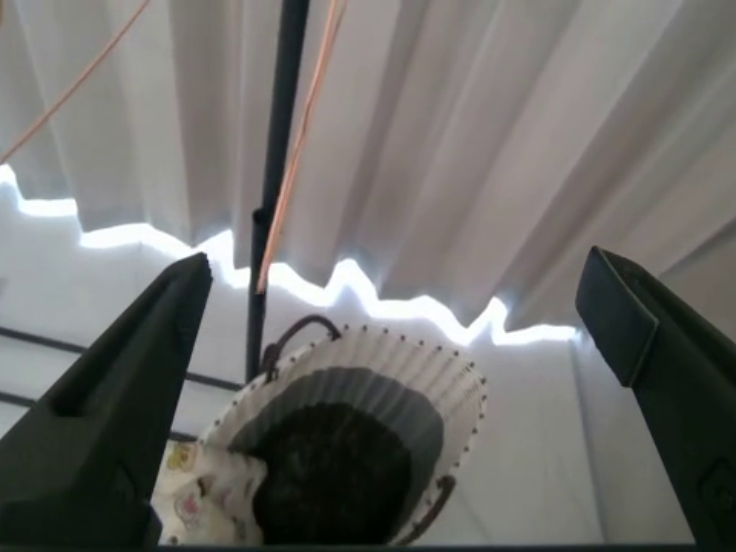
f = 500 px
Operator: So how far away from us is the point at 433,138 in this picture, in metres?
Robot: Close to 0.985 m.
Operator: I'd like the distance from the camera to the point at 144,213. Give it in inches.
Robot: It's roughly 50.0 in from the lens.
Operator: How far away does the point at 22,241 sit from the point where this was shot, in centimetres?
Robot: About 125.1 cm from the camera.
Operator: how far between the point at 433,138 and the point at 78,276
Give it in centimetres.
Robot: It comes to 94.2 cm.
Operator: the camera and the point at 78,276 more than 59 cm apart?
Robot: Yes
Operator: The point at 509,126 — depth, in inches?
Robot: Depth: 37.1 in.
